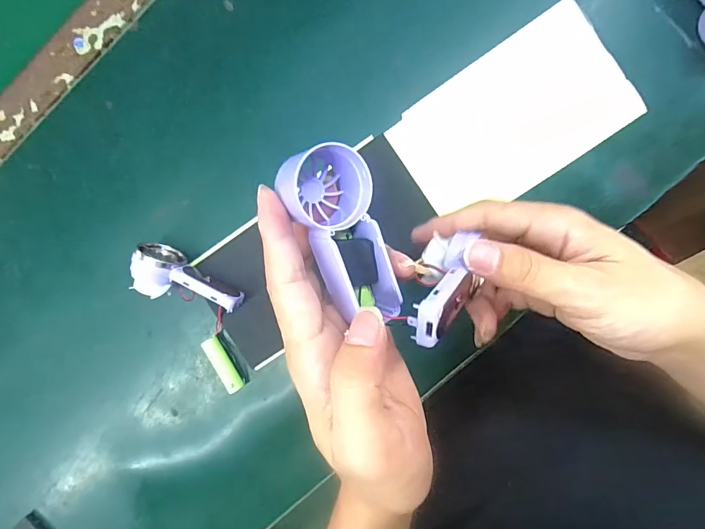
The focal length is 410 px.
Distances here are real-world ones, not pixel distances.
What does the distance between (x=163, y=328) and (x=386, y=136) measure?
255 millimetres

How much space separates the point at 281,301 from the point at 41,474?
38.2 cm

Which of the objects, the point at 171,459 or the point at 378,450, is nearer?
the point at 378,450

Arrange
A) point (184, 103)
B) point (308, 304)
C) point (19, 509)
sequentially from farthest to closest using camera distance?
point (19, 509) → point (184, 103) → point (308, 304)

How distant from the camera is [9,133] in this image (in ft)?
1.196

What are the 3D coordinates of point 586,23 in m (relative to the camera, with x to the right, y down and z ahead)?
(0.180, -0.185, 0.312)

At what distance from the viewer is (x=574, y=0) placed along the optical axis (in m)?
0.313

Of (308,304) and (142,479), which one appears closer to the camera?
(308,304)

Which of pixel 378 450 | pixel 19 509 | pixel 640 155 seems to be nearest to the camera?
pixel 378 450

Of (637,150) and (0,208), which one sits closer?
(637,150)

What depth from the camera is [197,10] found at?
1.125 feet

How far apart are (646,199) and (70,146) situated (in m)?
0.477

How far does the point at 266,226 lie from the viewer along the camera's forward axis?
19.1cm

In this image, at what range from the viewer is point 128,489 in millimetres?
377

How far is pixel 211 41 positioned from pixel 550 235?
311 millimetres

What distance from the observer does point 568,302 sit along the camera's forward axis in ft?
0.662

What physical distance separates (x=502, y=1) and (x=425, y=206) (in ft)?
0.567

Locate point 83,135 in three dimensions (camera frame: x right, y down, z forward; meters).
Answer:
(-0.235, -0.113, 0.356)

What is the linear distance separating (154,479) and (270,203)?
1.057 feet

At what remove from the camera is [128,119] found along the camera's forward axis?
0.355 m

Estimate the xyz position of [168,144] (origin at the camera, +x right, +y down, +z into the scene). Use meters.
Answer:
(-0.160, -0.104, 0.355)

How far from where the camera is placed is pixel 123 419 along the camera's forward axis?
1.230ft

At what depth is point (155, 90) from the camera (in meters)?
0.353
